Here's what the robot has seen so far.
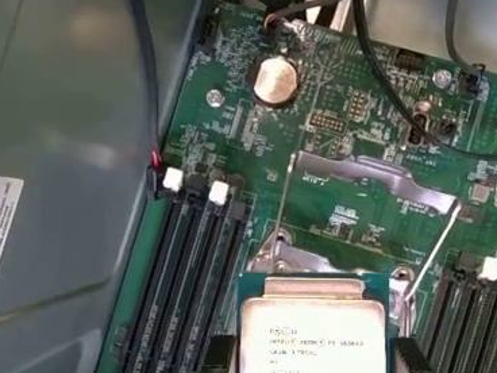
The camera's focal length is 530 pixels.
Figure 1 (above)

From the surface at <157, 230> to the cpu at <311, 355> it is 12.4 cm.
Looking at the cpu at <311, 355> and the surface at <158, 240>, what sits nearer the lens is the cpu at <311, 355>.
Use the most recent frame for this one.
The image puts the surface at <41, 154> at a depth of 15.2 cm.
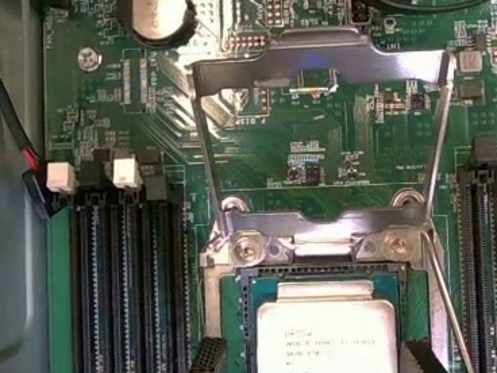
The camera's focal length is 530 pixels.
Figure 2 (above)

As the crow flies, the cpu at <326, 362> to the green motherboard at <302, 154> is 6.5 cm.
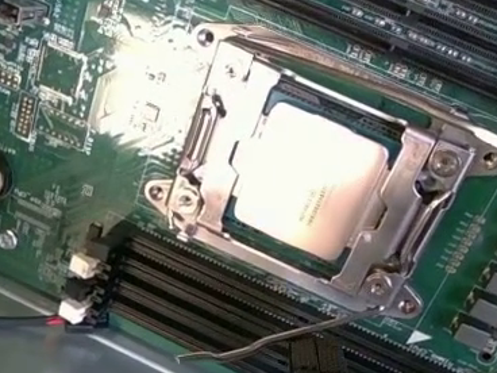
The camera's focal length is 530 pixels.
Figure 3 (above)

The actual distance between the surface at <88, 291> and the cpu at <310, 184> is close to 8.8 cm.
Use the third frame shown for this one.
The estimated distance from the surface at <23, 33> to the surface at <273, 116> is 9.1 cm.
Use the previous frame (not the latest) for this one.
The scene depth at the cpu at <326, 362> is 16.0 cm.
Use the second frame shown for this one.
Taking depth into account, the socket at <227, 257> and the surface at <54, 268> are 5.8 cm apart.
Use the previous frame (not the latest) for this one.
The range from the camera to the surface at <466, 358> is 14.7 cm.
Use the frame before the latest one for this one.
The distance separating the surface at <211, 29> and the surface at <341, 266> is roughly 8.8 cm.
